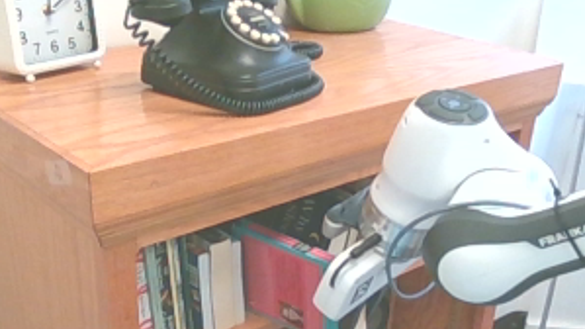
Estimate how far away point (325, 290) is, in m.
0.857
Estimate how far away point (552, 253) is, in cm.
67.4
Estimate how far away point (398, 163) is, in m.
0.782
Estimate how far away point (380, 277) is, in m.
0.887
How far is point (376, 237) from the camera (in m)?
0.843
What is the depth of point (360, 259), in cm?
83.9
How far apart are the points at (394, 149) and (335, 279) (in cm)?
14.7
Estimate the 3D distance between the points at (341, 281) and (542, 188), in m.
0.221
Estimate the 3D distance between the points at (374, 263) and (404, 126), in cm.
15.4
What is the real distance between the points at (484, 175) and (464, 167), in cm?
2.0
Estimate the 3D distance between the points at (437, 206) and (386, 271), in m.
0.118
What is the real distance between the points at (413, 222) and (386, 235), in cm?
3.6
